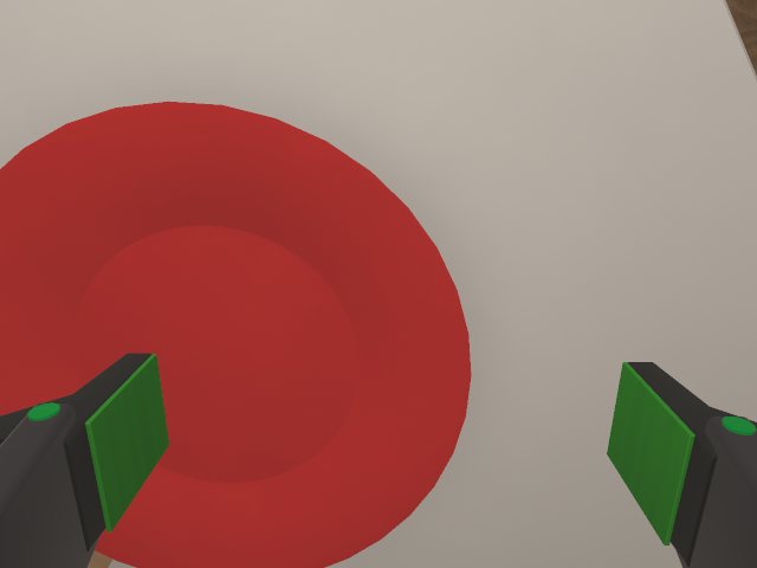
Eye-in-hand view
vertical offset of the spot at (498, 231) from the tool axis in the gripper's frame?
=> Up 16 mm.
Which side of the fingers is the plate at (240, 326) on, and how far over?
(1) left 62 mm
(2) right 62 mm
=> 1
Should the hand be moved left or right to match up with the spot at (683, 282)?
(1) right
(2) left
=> 1
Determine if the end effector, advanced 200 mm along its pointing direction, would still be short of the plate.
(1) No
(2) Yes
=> 1
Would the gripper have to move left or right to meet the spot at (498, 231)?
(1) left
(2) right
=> 2
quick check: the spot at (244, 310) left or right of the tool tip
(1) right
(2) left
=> 2
